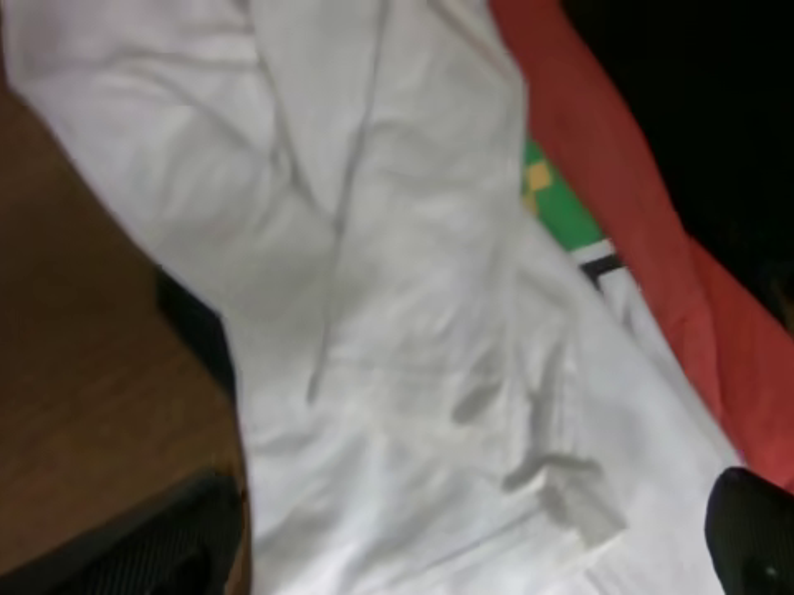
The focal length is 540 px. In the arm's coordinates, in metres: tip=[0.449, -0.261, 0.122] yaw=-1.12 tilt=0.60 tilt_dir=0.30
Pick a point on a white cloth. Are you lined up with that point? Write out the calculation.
White cloth: pixel (488, 455)
Going straight down, the gripper lands at: (447, 438)
Gap right in the picture ≈ 0.014 m
Gap up in the picture ≈ -0.006 m
Picture right, in the arm's axes = (cos(yaw), sin(yaw)) = (cos(-1.12), sin(-1.12)) = (0.436, -0.900)
Picture up, in the arm's axes = (-sin(yaw), cos(yaw)) = (0.900, 0.436)
Move = gap right × picture right + gap up × picture up = 0.014 × (0.436, -0.900) + (-0.006) × (0.900, 0.436) = (0.001, -0.015) m
Goal = tip + move = (0.449, -0.261) + (0.001, -0.015) = (0.450, -0.276) m
Distance to move = √(0.001² + (-0.015)²) = 0.015 m
Lined up (within 0.02 m)? 0.015 < 0.02, so yes
